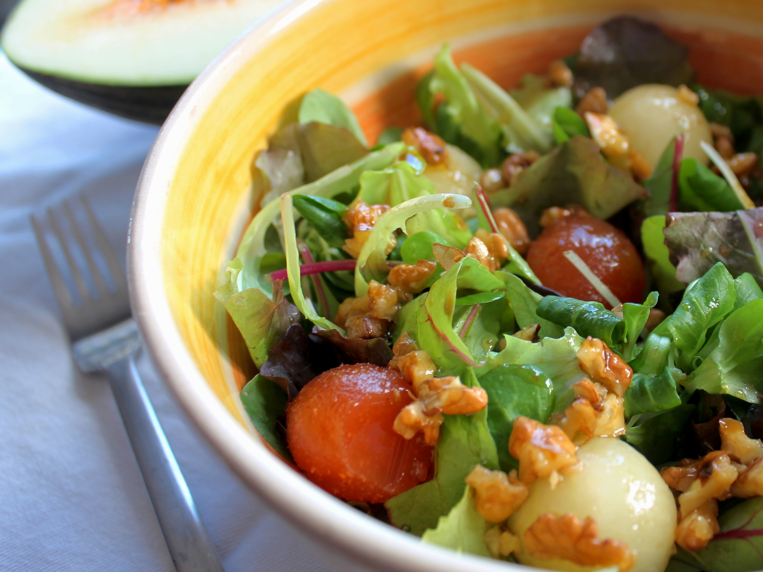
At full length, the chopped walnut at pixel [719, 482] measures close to 20 mm.
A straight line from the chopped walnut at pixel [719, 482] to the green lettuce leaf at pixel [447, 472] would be 43 mm long.
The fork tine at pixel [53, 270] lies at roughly 240 mm from the camera.
